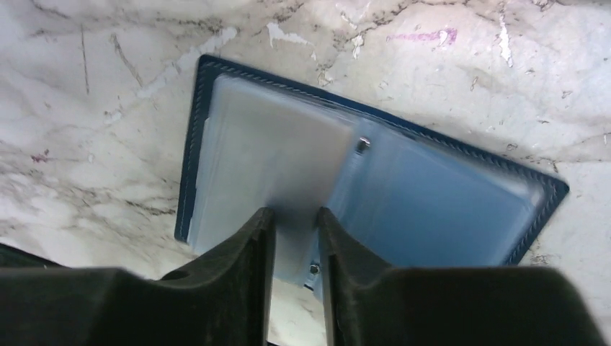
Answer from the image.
How big is the gap between the gripper tips and the card holder near (432, 209), in centimetres? Return JSON.
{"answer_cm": 6.3}
